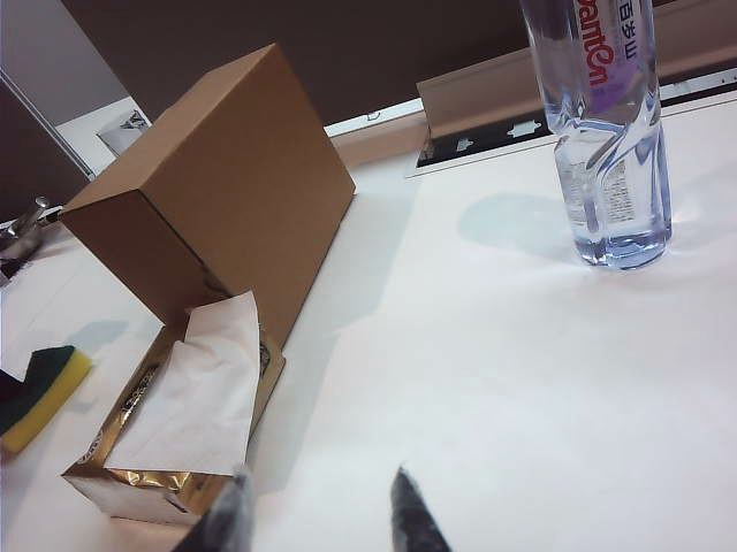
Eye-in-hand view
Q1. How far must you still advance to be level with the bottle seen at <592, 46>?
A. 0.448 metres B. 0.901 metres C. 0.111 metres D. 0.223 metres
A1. D

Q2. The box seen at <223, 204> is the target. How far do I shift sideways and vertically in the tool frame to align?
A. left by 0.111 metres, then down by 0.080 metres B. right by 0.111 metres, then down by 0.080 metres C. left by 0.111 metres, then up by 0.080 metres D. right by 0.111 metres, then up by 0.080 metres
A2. A

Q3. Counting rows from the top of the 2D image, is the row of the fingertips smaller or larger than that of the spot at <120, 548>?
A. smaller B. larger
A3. A

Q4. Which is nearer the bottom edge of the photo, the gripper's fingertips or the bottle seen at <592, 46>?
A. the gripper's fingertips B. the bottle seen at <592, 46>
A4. A

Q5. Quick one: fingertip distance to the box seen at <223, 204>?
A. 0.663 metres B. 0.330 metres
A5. B

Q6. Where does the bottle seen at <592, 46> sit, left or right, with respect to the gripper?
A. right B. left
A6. A

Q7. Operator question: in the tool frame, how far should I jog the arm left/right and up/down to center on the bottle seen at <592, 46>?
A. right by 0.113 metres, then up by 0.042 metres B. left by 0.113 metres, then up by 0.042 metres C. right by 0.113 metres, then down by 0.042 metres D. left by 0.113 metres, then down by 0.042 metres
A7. A

